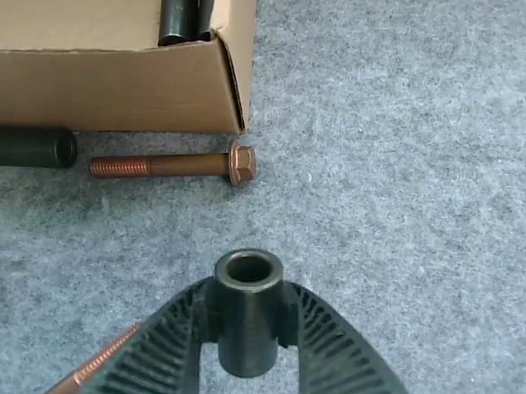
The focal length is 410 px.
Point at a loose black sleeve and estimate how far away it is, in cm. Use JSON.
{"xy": [36, 148], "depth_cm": 17.2}
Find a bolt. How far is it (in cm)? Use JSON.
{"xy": [173, 165], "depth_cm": 18.1}
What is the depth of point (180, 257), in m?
0.184
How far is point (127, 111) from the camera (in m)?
0.172
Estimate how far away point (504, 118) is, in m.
0.195
